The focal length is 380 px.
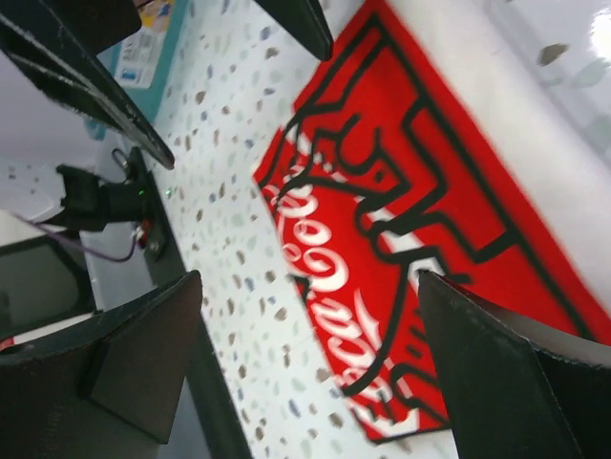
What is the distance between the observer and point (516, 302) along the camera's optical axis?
7.14 inches

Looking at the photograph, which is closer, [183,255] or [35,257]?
[183,255]

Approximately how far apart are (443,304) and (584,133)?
12.0cm

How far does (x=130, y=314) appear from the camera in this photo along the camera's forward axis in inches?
3.87

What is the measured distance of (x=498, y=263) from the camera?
185 millimetres

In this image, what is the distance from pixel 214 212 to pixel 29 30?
331mm

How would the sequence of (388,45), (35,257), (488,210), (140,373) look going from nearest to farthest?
(140,373), (488,210), (388,45), (35,257)

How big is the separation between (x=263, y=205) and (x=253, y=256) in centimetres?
5.9

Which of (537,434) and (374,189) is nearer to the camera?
(537,434)

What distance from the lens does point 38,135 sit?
0.751 m

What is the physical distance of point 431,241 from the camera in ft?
0.685

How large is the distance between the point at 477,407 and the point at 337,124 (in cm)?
19.6

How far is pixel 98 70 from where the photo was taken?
139mm

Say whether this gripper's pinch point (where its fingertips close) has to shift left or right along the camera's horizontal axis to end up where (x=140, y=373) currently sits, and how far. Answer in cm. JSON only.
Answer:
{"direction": "left", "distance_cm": 4.3}

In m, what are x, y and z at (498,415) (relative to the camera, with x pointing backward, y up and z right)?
(-0.086, -0.042, 0.043)

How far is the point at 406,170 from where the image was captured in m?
0.215

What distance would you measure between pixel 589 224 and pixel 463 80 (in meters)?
0.096

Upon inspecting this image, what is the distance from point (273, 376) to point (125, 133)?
30.8 centimetres

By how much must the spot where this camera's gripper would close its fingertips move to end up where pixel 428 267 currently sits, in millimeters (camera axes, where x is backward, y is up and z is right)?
(-63, 0, 66)

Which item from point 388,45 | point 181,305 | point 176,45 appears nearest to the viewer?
point 181,305

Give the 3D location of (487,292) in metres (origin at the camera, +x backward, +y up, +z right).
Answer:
(-0.190, -0.029, 0.089)

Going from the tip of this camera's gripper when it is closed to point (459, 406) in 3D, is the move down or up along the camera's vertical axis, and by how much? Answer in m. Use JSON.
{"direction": "down", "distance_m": 0.033}

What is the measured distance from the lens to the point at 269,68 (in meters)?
0.350

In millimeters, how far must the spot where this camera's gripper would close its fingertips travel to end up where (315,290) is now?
137

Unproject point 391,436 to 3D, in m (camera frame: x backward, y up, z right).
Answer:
(-0.248, -0.133, 0.052)

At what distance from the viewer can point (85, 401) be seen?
0.074 m

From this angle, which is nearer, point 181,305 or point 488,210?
point 181,305
